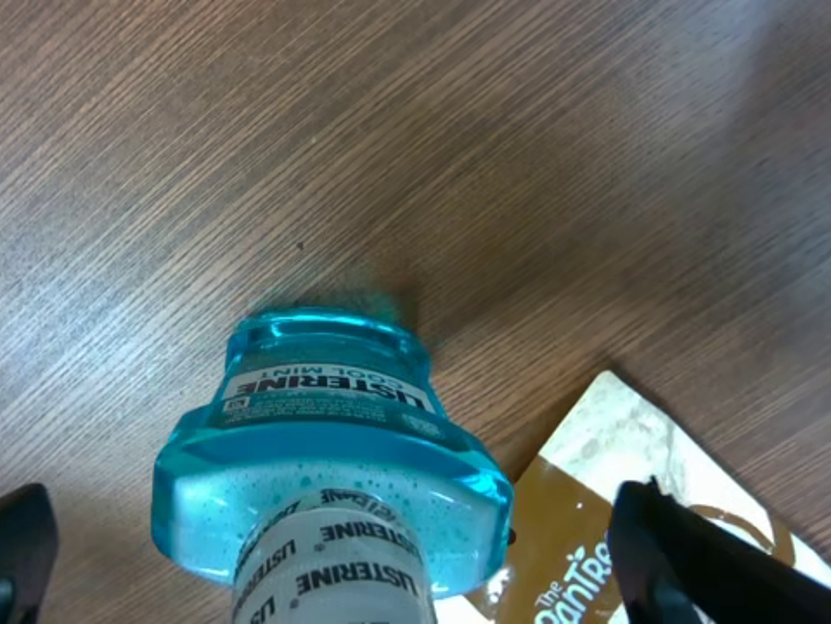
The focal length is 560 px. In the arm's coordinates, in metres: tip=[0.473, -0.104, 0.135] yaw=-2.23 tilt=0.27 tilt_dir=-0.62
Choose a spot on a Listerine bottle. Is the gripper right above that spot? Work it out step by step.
Listerine bottle: at (331, 465)
Where the gripper would land: (329, 511)
Gap right in the image ≈ 0.000 m
Gap up in the image ≈ 0.002 m
Image right, in the arm's axes = (cos(yaw), sin(yaw)) = (cos(-2.23), sin(-2.23)) = (-0.612, -0.790)
Image up, in the arm's axes = (-sin(yaw), cos(yaw)) = (0.790, -0.612)
Move = gap right * image right + gap up * image up = 0.000 * (-0.612, -0.790) + 0.002 * (0.790, -0.612) = (0.002, -0.001) m
New position = tip + move = (0.473, -0.104) + (0.002, -0.001) = (0.475, -0.105) m
Distance to move = sqrt(0.002^2 + (-0.001)^2) = 0.002 m
Lined up (within 0.02 m)? 0.002 < 0.02, so yes
